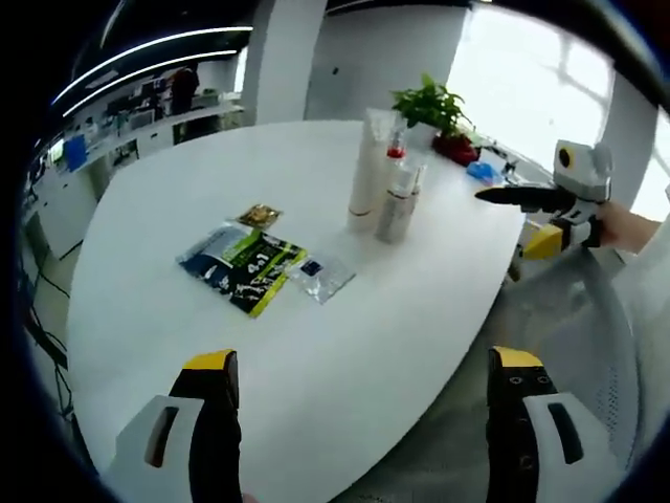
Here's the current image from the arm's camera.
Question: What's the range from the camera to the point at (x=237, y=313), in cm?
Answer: 20.8 cm

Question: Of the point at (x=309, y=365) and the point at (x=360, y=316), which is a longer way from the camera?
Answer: the point at (x=360, y=316)

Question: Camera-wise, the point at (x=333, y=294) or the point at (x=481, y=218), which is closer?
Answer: the point at (x=333, y=294)

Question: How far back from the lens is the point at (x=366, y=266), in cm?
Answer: 29.4 cm

